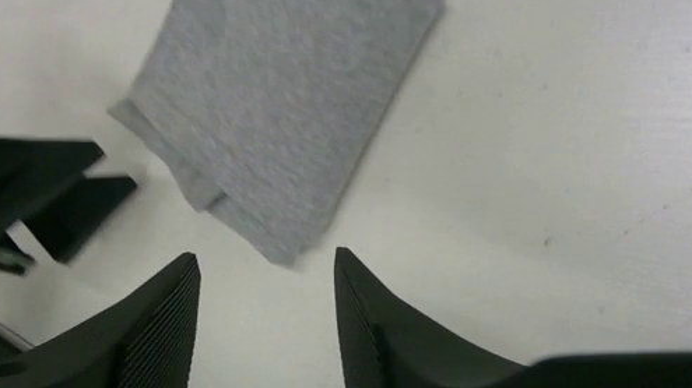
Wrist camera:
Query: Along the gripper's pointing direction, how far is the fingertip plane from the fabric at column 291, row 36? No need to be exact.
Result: 20 cm
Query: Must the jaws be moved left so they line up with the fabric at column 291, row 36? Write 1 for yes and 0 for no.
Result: 0
